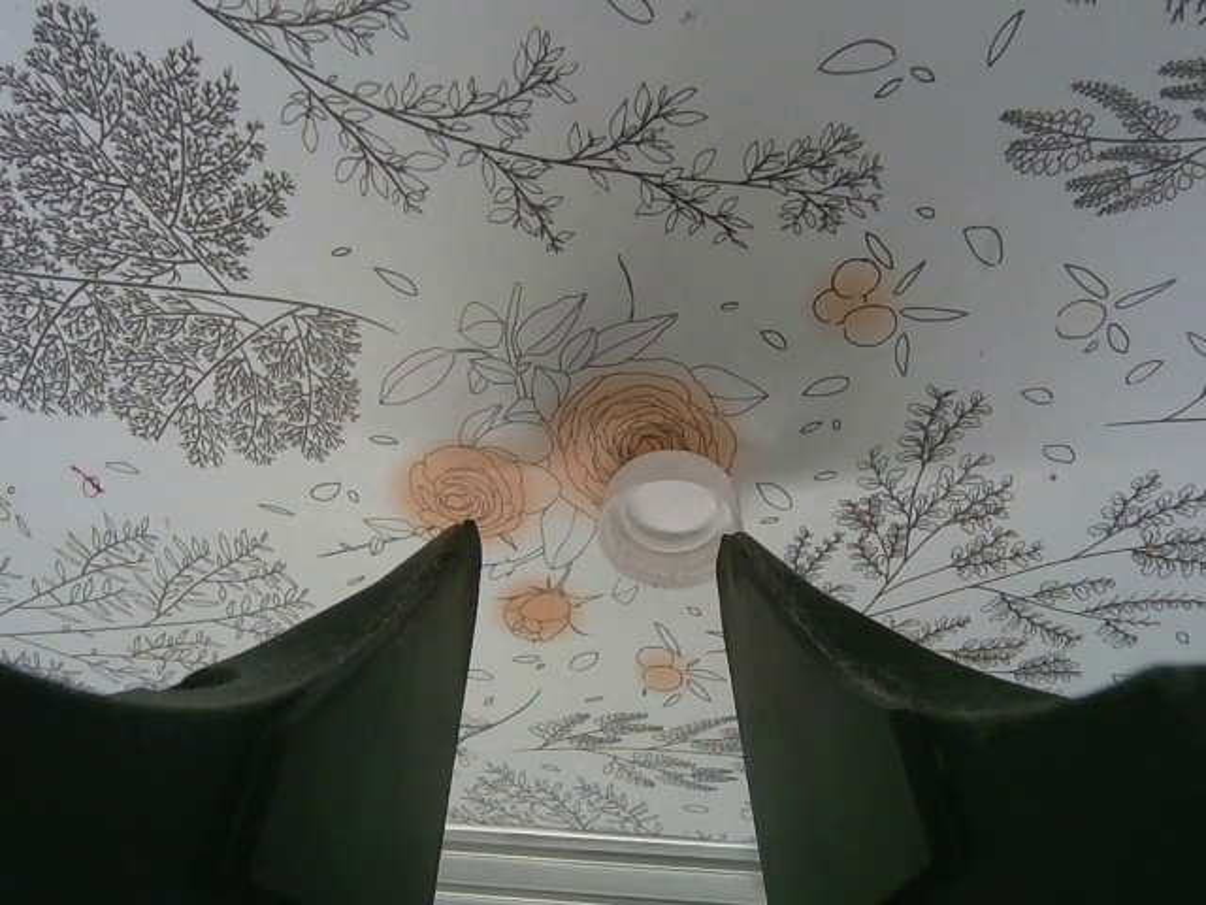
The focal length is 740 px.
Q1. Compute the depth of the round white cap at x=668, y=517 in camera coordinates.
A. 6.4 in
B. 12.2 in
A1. A

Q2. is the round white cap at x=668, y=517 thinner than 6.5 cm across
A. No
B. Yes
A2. B

